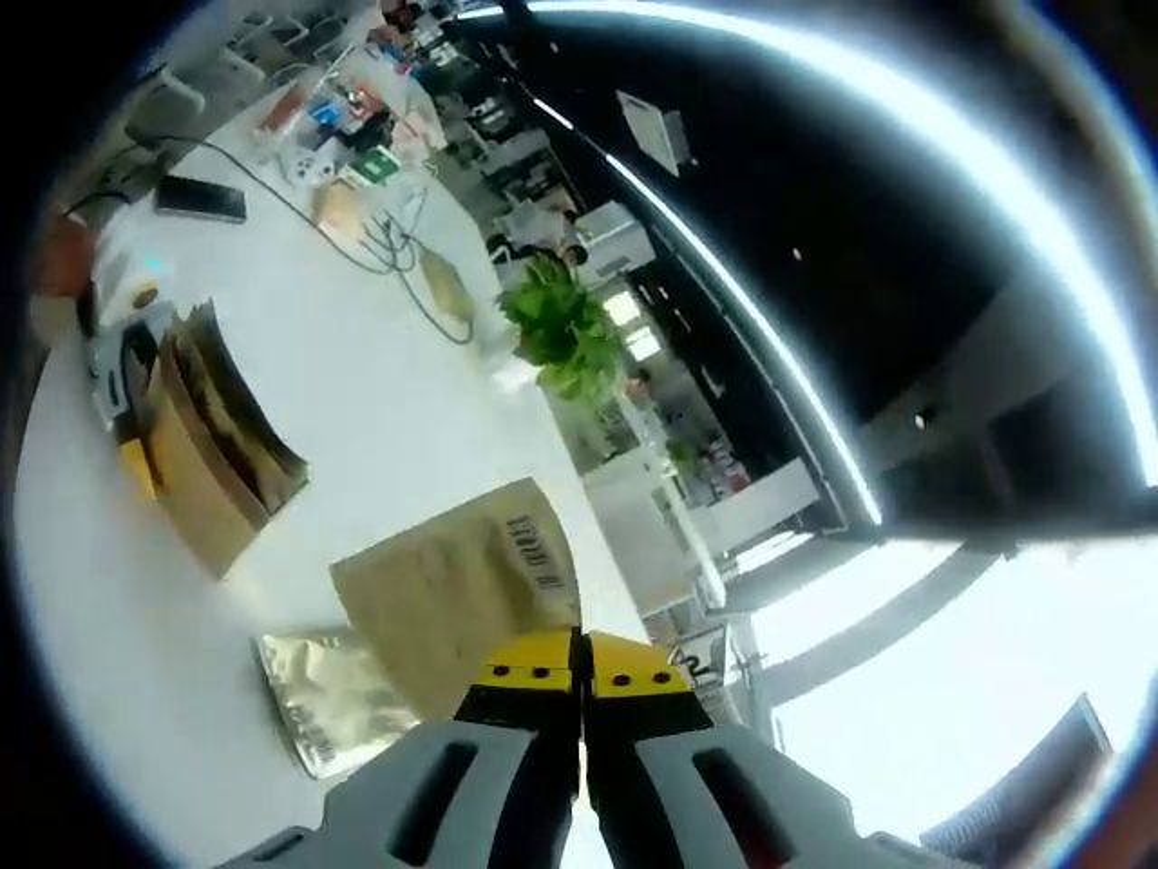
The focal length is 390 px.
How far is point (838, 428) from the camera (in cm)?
324.2
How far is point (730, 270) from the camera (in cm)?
371.0
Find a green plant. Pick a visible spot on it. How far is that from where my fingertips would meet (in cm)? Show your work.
Where the fingertips would meet: at (628, 602), depth ~ 12.8 cm
Green plant: at (569, 339), depth ~ 79.4 cm
Ahead = object depth - fingertip depth = 79.4 - 12.8 = 66.6 cm
Right of the fingertips ~ -7.0 cm
Down from the fingertips ~ -27.9 cm
Distance = sqrt(ahead**2 + right**2 + down**2) = sqrt(66.6**2 + (-7.0)**2 + (-27.9)**2) = 72.5 cm
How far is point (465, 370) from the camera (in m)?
0.785
